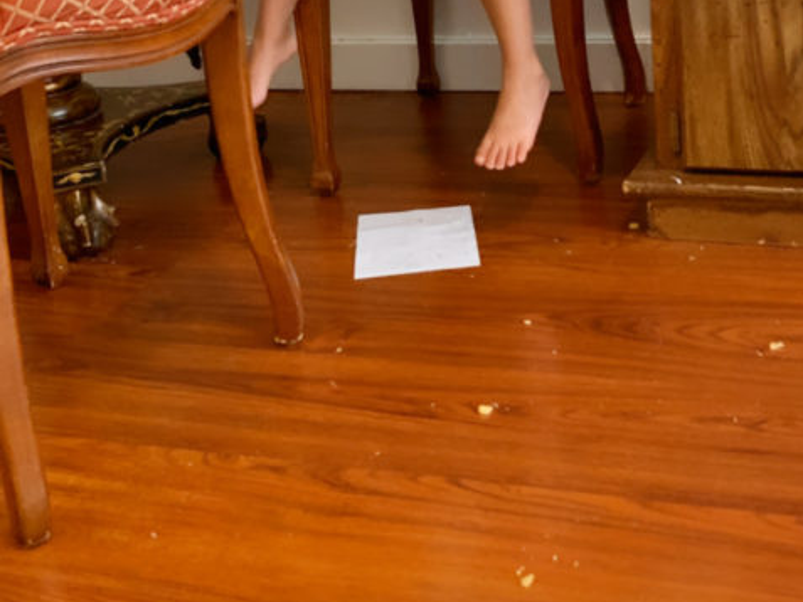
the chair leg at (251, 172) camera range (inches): 76.8
